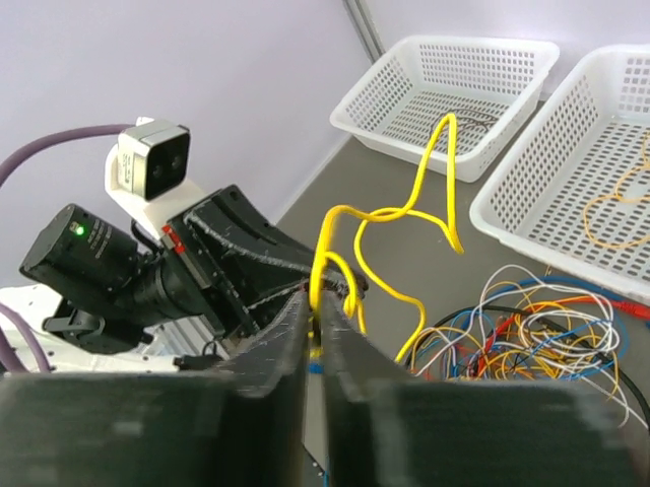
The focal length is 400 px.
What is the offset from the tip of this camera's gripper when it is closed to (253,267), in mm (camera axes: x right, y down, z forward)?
(-44, -7, 115)

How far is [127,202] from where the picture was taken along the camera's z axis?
0.833 ft

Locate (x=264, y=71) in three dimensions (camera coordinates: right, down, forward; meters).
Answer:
(-0.121, -0.352, 0.796)

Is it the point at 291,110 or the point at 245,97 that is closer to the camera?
the point at 245,97

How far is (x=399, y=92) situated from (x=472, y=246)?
0.425 metres

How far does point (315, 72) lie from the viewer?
2.847 feet

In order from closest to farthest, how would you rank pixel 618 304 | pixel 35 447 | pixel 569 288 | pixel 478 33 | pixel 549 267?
pixel 35 447
pixel 618 304
pixel 569 288
pixel 549 267
pixel 478 33

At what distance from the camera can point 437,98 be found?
2.725 feet

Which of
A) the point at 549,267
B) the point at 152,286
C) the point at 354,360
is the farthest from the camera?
the point at 549,267

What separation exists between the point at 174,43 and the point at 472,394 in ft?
2.576

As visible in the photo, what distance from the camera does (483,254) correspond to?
599mm

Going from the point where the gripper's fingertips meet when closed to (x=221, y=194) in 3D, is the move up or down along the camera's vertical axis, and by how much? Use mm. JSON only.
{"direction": "up", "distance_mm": 56}

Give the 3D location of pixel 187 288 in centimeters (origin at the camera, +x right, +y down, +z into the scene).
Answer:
(-9.2, 2.8, 26.6)

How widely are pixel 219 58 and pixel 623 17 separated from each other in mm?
636

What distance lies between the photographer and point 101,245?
283 millimetres

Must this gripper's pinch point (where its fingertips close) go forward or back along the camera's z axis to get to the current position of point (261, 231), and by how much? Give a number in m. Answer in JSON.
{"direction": "forward", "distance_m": 0.123}

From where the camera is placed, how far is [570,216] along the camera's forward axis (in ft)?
1.833

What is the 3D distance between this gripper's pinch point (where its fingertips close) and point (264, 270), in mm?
120

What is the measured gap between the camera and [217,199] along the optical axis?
0.271 meters

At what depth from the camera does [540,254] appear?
17.72 inches

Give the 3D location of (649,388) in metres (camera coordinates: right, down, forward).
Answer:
(0.349, 0.152, 0.424)

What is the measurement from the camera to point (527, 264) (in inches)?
21.98

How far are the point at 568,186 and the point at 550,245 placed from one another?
0.105 m

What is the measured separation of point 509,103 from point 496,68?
6.8 cm

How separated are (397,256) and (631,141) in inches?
14.95

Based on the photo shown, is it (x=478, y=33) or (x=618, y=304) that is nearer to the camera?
(x=618, y=304)

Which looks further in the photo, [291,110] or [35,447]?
[291,110]
